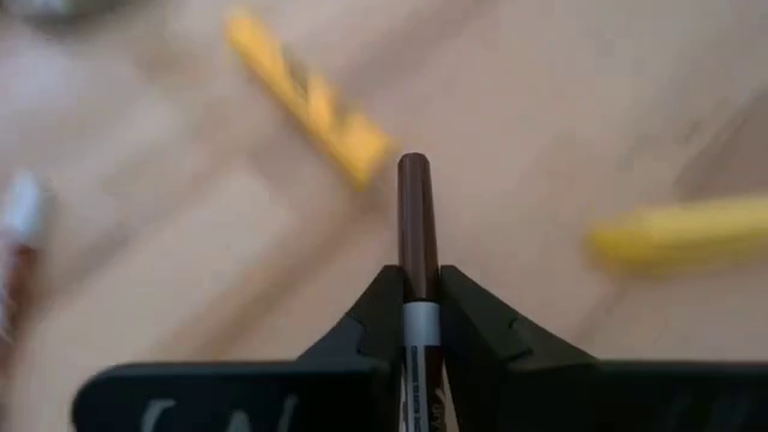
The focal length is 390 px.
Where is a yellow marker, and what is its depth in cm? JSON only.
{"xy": [663, 240], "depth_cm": 11.2}
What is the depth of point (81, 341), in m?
0.132
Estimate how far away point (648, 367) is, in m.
0.036
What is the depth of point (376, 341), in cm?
6.5
